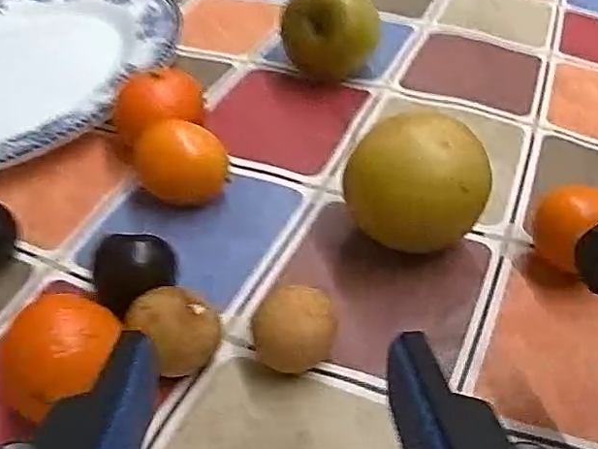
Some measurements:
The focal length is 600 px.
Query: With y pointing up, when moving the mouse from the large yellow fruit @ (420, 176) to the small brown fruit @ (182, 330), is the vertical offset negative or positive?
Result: Negative.
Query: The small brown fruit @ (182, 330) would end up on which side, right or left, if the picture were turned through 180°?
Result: Right.
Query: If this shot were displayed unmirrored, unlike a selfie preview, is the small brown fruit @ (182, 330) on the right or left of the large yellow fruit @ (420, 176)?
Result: Left.
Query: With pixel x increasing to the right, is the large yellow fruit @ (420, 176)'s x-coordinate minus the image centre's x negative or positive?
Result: Positive.
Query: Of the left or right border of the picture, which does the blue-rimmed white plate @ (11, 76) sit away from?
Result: Right.
